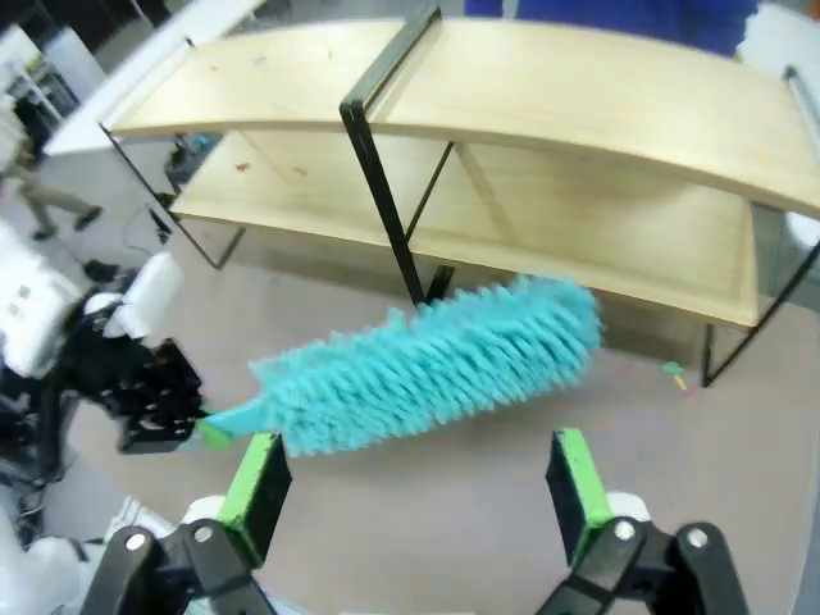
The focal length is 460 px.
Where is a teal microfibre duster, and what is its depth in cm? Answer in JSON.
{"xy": [479, 351], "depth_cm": 35.1}
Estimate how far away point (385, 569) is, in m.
0.501
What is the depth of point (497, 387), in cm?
36.0
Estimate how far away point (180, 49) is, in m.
0.565
